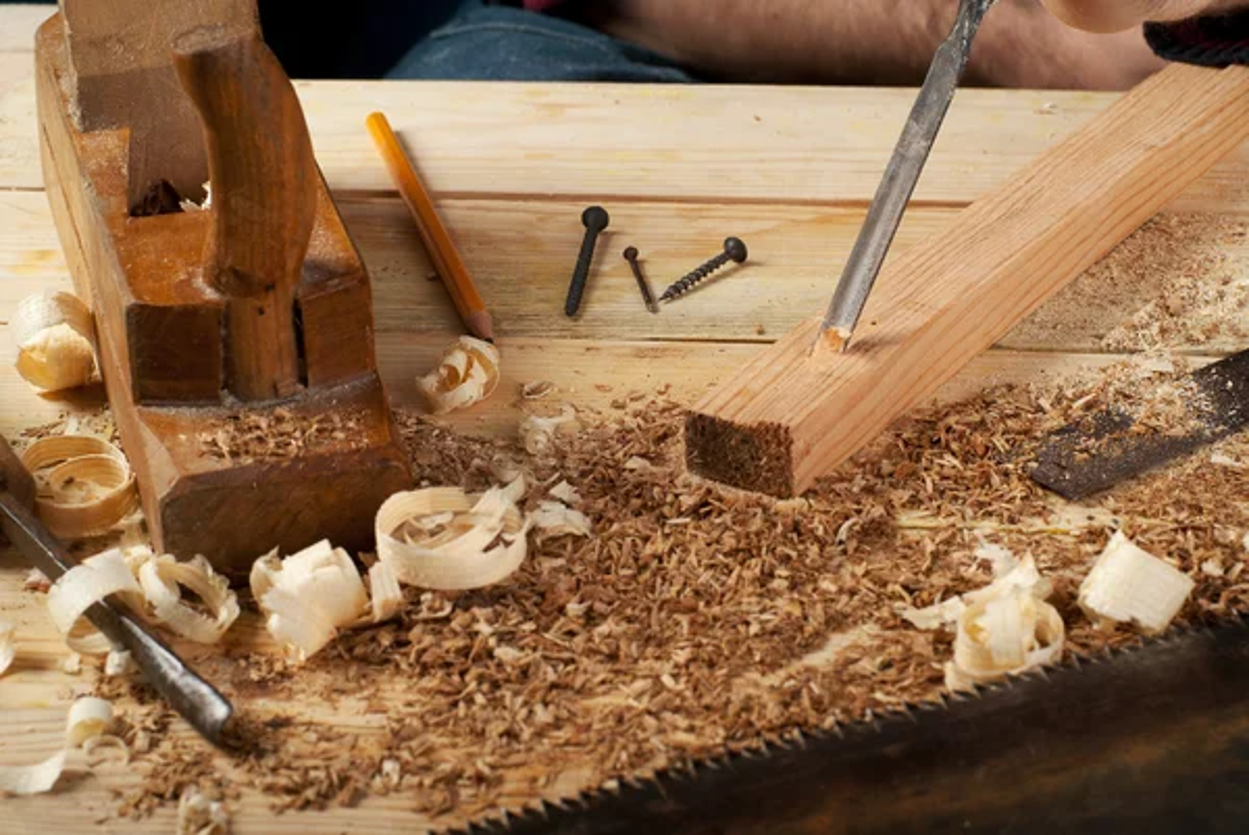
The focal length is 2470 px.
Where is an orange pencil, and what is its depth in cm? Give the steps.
Pixel: (431, 230)
Endpoints: (371, 113), (488, 340)
Size in the image = sqrt((488 - 371)^2 + (340 - 113)^2) = 255 px
Real size: about 8.7 cm
Depth = focal length * real size / size in the image = 2470 * 8.7 / 255 = 84.3 cm
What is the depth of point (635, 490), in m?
0.735
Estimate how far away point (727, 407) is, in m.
0.729
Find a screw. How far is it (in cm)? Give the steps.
Pixel: (585, 255)
Endpoints: (569, 315), (598, 207)
Size in the image = sqrt((598 - 569)^2 + (315 - 207)^2) = 112 px
Real size: about 3.9 cm
Depth = focal length * real size / size in the image = 2470 * 3.9 / 112 = 86.0 cm
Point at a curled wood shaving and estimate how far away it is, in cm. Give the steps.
Pixel: (998, 623)
Endpoints: (946, 665), (1050, 586)
Size in the image = sqrt((1050 - 946)^2 + (665 - 586)^2) = 131 px
Real size: about 3.6 cm
Depth = focal length * real size / size in the image = 2470 * 3.6 / 131 = 67.9 cm
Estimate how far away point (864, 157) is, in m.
0.906
